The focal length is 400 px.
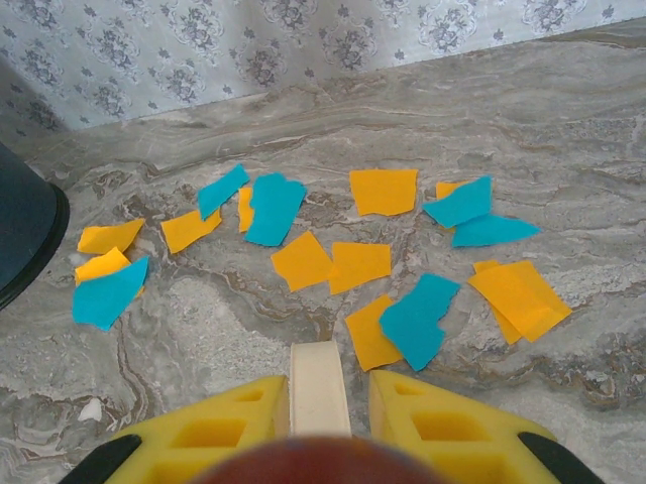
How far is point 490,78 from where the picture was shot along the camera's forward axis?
44.2cm

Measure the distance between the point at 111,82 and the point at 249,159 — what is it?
0.250 meters

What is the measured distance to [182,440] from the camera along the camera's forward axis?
0.067 meters

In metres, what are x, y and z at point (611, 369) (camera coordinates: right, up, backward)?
(0.182, -0.081, -0.247)

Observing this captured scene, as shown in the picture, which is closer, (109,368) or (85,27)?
(109,368)

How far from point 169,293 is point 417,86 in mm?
359

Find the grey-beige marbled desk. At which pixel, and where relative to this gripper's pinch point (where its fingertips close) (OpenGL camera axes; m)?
(564, 121), offset (0.232, 0.153, -0.285)

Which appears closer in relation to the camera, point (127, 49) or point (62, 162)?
point (127, 49)

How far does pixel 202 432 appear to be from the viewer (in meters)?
0.072

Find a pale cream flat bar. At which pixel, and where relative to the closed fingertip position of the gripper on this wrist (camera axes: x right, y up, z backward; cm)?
(319, 367), offset (-0.2, 0.4, -0.5)

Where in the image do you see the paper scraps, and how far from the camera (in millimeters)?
(361, 266), 336 millimeters

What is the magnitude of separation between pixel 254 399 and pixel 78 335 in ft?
1.190

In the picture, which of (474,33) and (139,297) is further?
(474,33)

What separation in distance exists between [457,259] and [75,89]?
21.86 inches

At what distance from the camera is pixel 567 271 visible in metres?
0.291

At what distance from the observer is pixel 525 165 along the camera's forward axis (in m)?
0.357

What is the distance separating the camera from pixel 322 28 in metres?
0.466

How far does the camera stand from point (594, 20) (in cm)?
44.7

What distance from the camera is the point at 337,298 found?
0.323 m

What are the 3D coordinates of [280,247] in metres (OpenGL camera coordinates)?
(-0.041, -0.005, -0.369)
